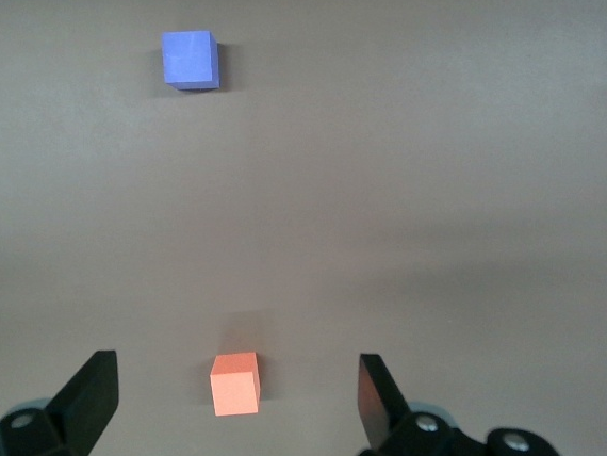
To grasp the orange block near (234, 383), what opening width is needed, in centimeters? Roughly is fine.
7cm.
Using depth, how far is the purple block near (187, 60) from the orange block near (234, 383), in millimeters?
434mm.
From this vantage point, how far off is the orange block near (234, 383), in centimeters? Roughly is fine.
57cm.
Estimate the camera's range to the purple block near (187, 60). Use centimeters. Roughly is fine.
50cm.
